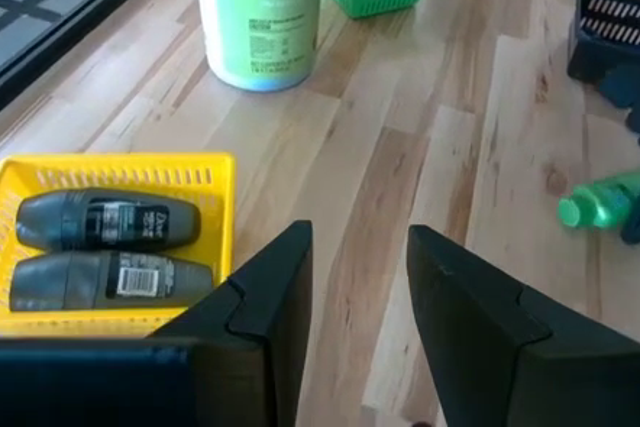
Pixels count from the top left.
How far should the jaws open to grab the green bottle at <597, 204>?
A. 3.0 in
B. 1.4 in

B

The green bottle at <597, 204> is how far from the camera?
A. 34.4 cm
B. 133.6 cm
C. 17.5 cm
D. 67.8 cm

A

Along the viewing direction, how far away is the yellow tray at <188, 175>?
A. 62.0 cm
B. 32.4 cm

B

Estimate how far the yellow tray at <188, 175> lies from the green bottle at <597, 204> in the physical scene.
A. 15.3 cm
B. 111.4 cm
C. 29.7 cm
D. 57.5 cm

C

